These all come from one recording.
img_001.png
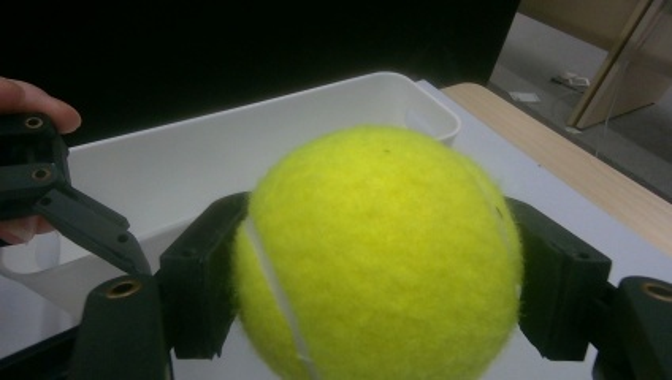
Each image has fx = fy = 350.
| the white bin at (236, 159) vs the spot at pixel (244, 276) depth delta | 20.3 cm. |
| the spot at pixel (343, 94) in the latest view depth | 28.5 cm. |
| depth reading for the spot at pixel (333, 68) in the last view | 132.4 cm. |
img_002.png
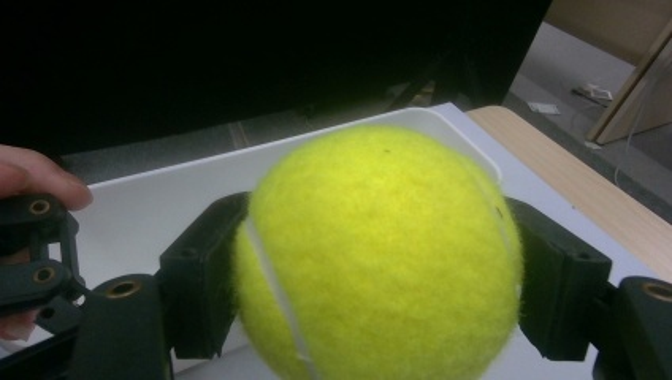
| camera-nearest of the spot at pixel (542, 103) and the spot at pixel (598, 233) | The spot at pixel (598, 233). |
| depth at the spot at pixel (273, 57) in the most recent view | 114.0 cm. |
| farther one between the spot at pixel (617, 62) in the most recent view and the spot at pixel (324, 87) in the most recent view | The spot at pixel (617, 62) in the most recent view. |
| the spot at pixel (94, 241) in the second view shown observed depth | 22.5 cm. |
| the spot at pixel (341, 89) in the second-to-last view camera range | 28.2 cm. |
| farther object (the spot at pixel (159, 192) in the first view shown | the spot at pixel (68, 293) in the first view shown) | The spot at pixel (159, 192) in the first view shown. |
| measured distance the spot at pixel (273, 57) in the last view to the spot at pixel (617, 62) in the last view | 206.7 cm. |
